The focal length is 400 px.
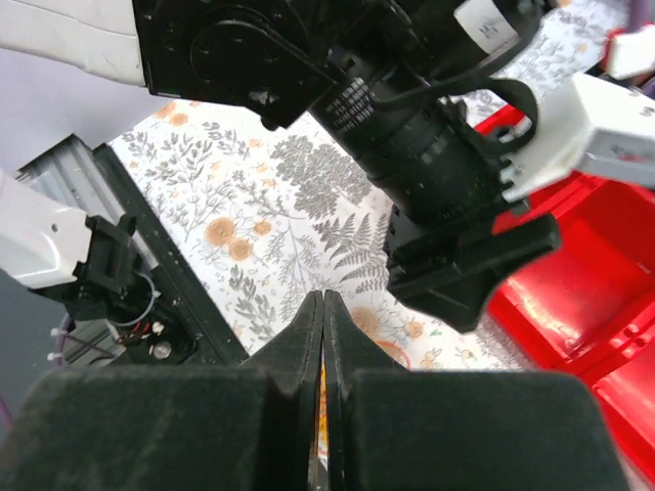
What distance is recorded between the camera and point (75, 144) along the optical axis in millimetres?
623

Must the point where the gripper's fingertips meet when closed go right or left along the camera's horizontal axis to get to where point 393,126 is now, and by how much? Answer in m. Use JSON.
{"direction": "right", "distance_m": 0.034}

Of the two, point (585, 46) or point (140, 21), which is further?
point (585, 46)

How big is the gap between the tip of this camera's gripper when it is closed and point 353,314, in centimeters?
29.8

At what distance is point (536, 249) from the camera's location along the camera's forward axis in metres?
0.199

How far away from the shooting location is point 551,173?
0.628ft

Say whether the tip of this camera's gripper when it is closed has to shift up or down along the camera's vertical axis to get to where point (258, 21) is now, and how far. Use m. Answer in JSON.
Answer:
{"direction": "up", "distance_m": 0.103}

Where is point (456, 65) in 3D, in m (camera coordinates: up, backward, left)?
(0.081, -0.175, -0.057)

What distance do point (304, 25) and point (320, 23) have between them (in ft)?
0.043

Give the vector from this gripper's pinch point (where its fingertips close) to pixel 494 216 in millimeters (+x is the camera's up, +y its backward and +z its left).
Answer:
(37, -58, -88)

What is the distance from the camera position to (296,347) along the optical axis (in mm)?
91

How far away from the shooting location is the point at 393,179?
21.9 centimetres

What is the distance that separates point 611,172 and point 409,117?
0.099m

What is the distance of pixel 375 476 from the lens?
2.9 centimetres

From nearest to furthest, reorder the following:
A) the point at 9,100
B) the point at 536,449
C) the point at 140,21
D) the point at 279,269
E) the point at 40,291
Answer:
1. the point at 536,449
2. the point at 140,21
3. the point at 40,291
4. the point at 279,269
5. the point at 9,100

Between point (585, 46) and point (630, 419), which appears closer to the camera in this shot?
point (630, 419)

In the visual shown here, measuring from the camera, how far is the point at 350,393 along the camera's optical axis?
0.037 metres

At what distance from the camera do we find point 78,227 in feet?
1.142

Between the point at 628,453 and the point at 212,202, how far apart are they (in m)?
0.506

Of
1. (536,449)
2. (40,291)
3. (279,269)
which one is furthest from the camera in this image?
(279,269)

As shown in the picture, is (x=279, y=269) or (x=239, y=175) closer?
(x=279, y=269)

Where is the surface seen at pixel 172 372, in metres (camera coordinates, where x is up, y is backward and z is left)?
(-0.011, -0.034, 0.013)

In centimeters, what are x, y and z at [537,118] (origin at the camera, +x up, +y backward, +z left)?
(6.7, -20.2, -10.7)

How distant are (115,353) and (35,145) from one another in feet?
1.182

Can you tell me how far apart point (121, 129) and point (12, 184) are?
0.389 meters

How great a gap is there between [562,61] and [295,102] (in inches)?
21.48

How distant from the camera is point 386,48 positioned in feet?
0.607
